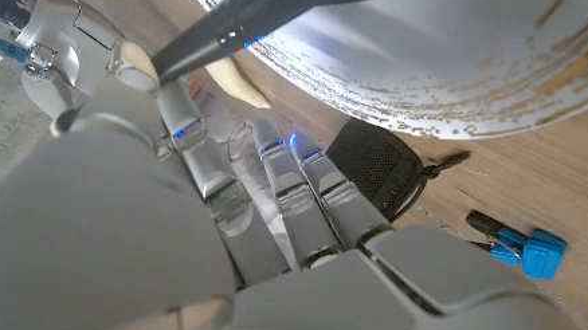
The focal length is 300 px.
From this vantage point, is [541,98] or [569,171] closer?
[541,98]

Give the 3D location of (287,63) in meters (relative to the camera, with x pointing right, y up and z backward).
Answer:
(-0.006, 0.067, -0.228)

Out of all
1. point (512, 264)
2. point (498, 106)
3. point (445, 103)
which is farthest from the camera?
point (512, 264)

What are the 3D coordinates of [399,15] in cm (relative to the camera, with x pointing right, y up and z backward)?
(4.0, 5.3, -12.7)

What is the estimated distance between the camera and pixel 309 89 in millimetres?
229

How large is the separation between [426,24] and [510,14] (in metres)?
0.03

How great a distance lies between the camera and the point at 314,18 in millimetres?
171

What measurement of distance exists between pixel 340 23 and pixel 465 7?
0.07 metres

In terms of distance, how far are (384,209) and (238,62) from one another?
241mm

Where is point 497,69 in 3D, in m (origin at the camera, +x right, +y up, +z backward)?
(0.069, 0.029, -0.114)

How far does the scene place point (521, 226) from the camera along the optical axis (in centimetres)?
22.8

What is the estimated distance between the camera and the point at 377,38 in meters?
0.15

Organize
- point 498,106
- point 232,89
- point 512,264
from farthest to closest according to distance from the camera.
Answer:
point 232,89, point 512,264, point 498,106

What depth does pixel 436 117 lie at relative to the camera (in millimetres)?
154

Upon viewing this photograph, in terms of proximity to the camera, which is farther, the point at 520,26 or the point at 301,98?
the point at 301,98

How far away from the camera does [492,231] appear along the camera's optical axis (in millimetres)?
249

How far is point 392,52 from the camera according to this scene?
0.15 meters

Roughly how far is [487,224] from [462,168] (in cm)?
7.0

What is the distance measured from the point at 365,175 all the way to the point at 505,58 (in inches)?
5.51

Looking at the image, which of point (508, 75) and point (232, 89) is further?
point (232, 89)

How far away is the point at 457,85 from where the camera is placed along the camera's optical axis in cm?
13.4

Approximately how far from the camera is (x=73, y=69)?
352 mm

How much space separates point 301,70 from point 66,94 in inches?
12.21
